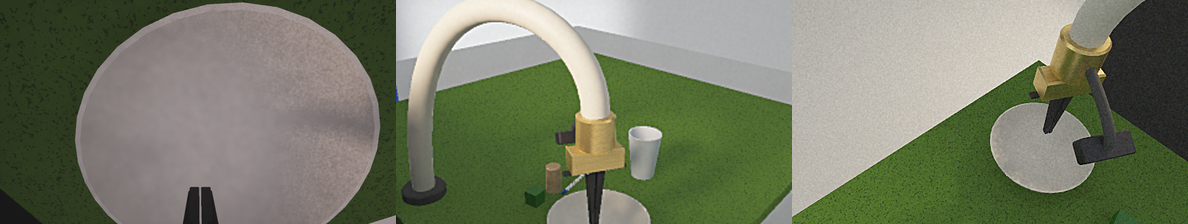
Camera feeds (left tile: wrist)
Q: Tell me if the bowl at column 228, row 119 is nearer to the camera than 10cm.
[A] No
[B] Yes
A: A
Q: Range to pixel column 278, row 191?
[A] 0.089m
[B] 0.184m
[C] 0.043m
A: B
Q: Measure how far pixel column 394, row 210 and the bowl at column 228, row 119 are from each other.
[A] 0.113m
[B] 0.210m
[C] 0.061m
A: B
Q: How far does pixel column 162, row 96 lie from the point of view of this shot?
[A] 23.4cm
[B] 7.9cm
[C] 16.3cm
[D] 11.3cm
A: C
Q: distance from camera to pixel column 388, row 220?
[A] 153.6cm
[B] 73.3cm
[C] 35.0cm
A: A
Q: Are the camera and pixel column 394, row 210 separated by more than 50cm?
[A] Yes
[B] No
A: B
